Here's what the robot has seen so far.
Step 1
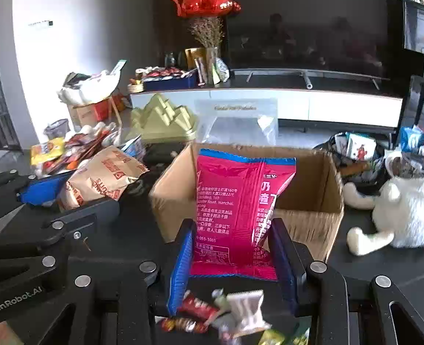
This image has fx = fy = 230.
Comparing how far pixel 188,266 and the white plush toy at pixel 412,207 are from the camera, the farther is the white plush toy at pixel 412,207.
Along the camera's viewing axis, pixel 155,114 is 54.8 cm out.
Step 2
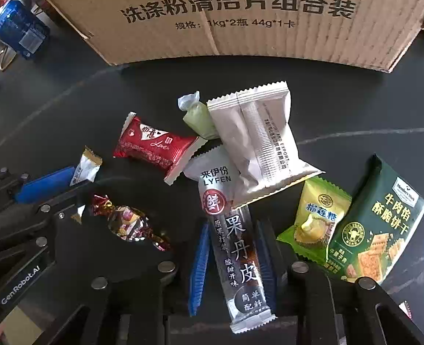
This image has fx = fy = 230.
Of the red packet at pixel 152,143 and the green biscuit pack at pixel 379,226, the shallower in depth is the green biscuit pack.
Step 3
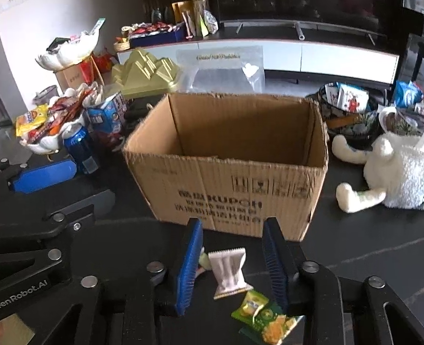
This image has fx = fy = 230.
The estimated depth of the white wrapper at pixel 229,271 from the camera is 27.1 cm.
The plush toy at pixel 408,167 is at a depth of 24.9 cm.
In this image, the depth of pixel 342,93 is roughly 40.0 cm.
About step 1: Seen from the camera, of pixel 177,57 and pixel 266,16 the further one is pixel 177,57.
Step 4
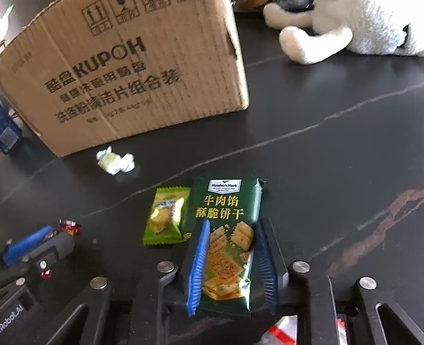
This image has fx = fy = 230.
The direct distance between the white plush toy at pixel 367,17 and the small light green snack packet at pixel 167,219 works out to 29.0 cm.
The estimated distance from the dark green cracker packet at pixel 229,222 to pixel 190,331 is 7.0 cm.
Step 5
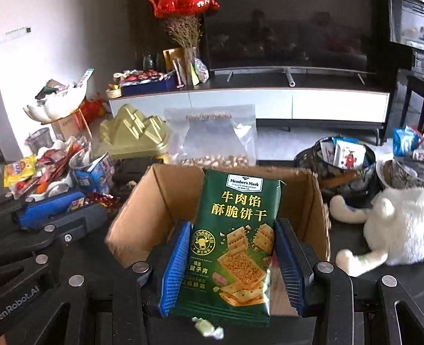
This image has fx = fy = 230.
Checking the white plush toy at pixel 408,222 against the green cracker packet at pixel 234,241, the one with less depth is the green cracker packet.
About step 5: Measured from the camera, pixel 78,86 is 46.9 cm away.
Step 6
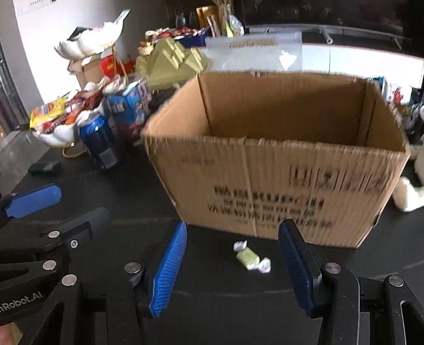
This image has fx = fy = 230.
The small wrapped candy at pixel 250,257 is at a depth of 24.0 cm.
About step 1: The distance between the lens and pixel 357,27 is 108.8 cm.
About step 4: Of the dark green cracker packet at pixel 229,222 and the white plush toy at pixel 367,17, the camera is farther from the white plush toy.
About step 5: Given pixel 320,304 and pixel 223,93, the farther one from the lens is pixel 223,93.
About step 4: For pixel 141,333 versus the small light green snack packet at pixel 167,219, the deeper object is the small light green snack packet at pixel 167,219.
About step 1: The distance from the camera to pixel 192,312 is 27.6 cm.
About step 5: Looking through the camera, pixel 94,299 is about 6.6 cm away.
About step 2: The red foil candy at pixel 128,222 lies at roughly 12.8 cm from the camera.
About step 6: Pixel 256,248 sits 25.7 cm from the camera.
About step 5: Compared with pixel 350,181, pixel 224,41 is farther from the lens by 98.7 cm.
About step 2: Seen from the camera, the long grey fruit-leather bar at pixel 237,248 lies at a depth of 11.1 cm.
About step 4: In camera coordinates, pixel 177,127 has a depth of 20.7 cm.
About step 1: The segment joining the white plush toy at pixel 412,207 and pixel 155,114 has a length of 59.0 cm.
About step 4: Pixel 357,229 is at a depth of 11.5 cm.
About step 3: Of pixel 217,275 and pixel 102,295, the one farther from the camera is pixel 217,275.
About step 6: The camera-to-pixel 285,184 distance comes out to 18.0 cm.
